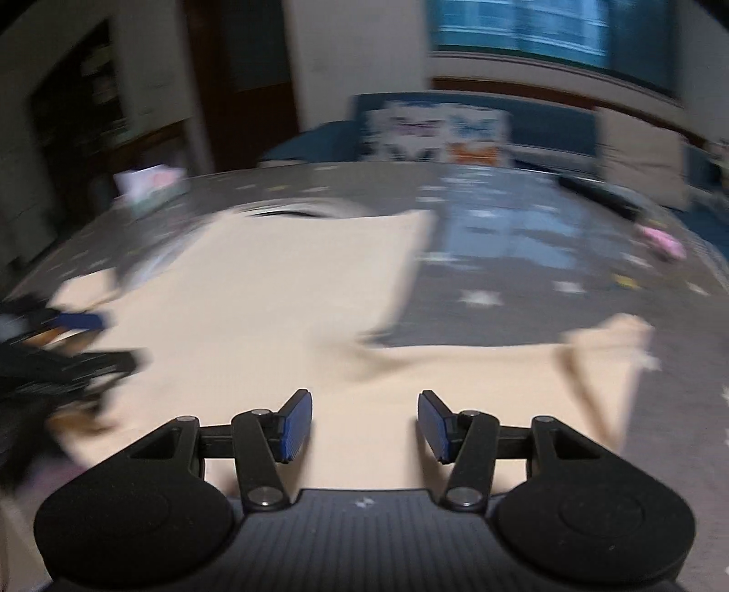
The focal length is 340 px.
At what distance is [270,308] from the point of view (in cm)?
27.6

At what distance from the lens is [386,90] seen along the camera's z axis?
1.672 meters

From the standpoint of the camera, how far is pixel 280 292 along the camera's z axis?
0.292 m

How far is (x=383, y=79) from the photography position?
163.5cm

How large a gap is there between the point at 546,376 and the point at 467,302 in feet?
0.310

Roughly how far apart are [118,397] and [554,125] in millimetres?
1946

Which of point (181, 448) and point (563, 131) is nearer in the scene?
point (181, 448)

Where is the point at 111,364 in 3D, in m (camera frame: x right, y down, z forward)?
(-0.172, 0.033, 0.182)

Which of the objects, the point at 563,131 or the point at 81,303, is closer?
the point at 81,303

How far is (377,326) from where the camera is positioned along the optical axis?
246 mm

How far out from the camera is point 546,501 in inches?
1.92

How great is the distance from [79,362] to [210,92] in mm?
2559

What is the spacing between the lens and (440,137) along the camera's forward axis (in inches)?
52.93

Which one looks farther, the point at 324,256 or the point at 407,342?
the point at 324,256

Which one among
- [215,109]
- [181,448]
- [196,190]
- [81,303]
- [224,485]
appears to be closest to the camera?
[181,448]

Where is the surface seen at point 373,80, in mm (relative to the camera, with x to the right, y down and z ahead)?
(57, -1379, 1649)

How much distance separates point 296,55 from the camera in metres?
1.625

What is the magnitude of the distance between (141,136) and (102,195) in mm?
1581

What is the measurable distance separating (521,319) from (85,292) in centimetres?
49.9

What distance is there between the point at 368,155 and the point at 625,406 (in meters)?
1.687

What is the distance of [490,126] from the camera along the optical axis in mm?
1315

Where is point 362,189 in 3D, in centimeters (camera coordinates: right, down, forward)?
(-0.1, -18.4, 47.3)

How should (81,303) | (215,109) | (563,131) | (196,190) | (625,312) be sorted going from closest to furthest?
(625,312)
(81,303)
(196,190)
(563,131)
(215,109)
